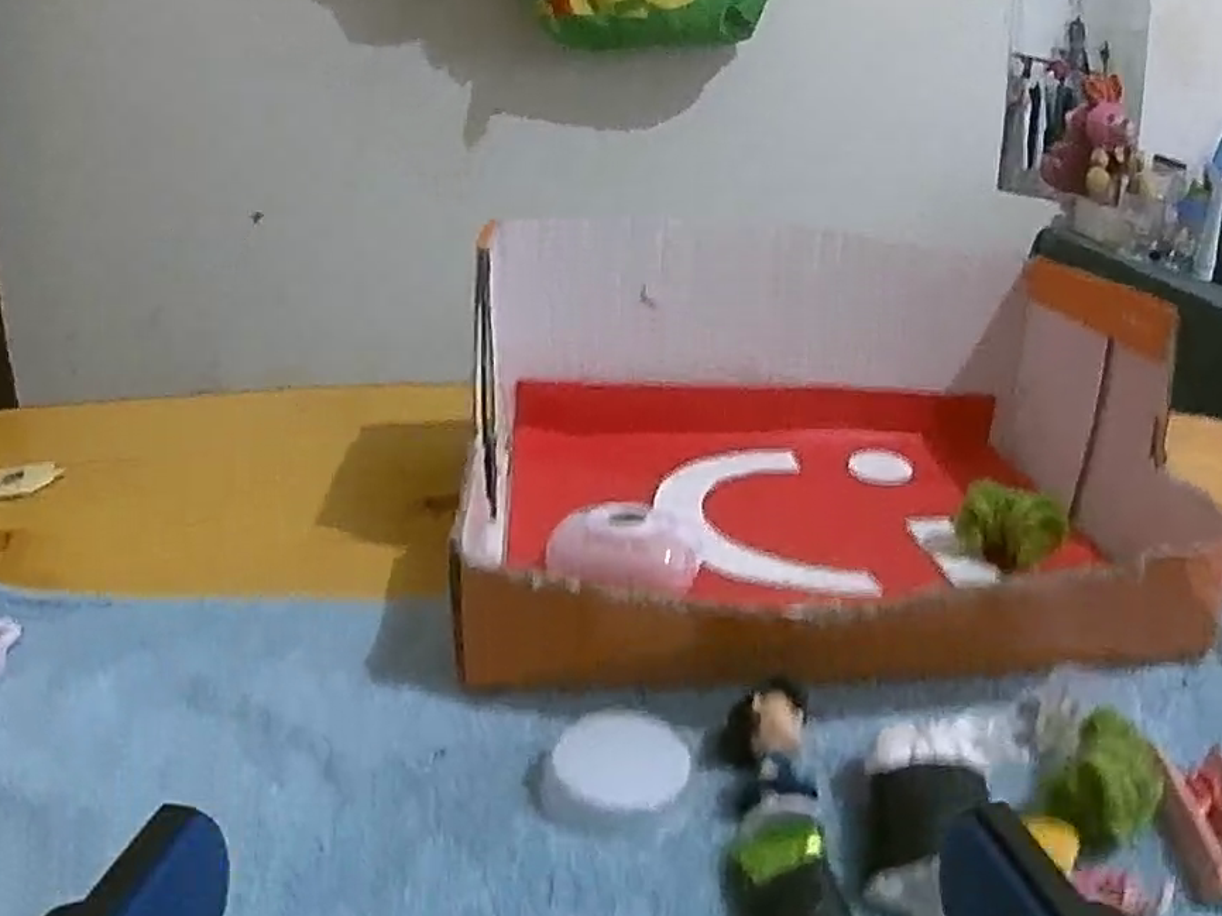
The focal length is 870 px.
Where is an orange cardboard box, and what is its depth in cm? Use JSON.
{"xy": [806, 635], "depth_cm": 23.5}
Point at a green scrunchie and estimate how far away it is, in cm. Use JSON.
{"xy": [1012, 524], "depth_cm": 30.6}
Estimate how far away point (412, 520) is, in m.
0.363
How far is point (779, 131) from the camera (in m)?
1.204
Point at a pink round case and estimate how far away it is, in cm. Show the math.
Position in the image: (624, 546)
Endpoints: (548, 540), (691, 552)
Size in the image = √((691 - 548)² + (552 - 540)²) = 144 px
Physical size ≈ 4.7 cm
Distance = focal length × physical size / size in the image = 870 × 4.7 / 144 = 28.4 cm
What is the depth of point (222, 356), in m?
1.356
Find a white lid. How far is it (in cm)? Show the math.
Position in the image: (620, 765)
Endpoints: (542, 769), (690, 769)
Size in the image = 690 - 542 = 148 px
Physical size ≈ 3.8 cm
Distance = focal length × physical size / size in the image = 870 × 3.8 / 148 = 22.3 cm
